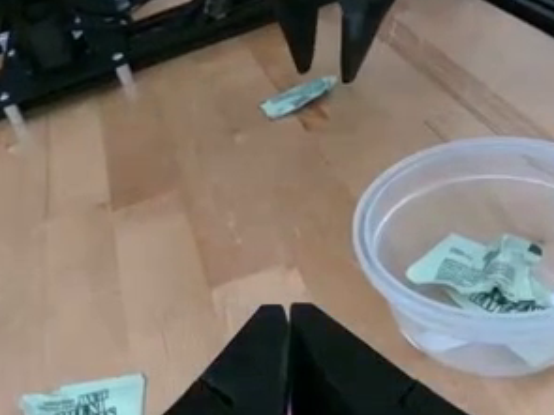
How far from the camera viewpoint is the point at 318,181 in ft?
1.225

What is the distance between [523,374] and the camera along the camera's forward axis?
0.249 metres

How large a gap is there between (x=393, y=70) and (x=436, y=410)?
0.413 meters

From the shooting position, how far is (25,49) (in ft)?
1.737

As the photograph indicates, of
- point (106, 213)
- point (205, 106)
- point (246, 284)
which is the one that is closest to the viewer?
point (246, 284)

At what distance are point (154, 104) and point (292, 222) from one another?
20.5cm

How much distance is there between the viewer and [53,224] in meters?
0.393

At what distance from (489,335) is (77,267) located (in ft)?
0.777

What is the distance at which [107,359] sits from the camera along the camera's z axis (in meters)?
0.294

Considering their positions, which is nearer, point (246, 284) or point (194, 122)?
point (246, 284)

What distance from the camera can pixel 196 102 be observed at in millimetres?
483

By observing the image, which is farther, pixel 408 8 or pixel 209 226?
pixel 408 8

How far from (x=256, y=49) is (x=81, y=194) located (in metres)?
0.211

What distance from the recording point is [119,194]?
40.5 cm

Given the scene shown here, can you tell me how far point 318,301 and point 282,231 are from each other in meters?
0.058

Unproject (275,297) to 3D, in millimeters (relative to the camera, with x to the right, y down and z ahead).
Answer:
(-2, 46, 307)

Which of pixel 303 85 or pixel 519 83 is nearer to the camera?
pixel 519 83

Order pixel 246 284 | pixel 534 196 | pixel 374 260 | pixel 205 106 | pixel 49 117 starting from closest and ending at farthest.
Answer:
pixel 374 260, pixel 534 196, pixel 246 284, pixel 205 106, pixel 49 117

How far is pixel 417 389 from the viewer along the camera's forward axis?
2.88 inches

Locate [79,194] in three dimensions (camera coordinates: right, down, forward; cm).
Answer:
(-13.9, -0.9, 41.5)

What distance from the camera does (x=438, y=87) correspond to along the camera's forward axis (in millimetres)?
426

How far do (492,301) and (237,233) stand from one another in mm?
142

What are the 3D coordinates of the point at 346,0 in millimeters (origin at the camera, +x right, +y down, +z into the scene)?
(42, -128, 387)
